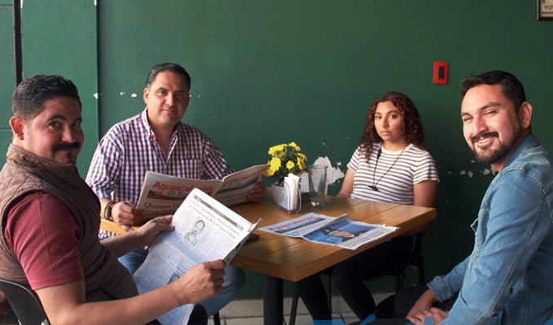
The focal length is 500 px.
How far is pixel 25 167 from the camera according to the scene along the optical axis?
3.85 ft

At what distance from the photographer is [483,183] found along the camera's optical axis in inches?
126

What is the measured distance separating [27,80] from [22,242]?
0.42 meters

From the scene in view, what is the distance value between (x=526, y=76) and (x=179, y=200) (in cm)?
247

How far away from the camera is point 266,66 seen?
117 inches

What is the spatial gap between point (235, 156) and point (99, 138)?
78 centimetres

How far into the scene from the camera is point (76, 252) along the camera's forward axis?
1.08m

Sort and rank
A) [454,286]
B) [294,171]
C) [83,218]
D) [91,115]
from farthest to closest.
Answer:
[91,115] → [294,171] → [454,286] → [83,218]

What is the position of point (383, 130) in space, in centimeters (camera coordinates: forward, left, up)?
(278, -59, 18)

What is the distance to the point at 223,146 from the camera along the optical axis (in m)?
2.98

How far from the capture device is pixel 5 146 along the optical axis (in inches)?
106

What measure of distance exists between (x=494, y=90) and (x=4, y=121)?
241 cm

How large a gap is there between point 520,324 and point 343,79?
6.69 ft

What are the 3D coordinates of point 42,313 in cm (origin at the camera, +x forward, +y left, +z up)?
(107, 50, -32)

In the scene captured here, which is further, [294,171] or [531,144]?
[294,171]

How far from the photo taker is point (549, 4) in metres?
3.18

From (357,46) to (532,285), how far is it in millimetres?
2067

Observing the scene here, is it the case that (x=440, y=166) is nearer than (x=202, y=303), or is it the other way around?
(x=202, y=303)

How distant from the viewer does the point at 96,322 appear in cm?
106

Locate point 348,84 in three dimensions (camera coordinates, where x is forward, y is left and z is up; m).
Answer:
(3.06, -0.44, 0.48)

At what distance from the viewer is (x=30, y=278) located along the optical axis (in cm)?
105

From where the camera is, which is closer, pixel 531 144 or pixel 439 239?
pixel 531 144

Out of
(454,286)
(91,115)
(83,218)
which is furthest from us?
(91,115)
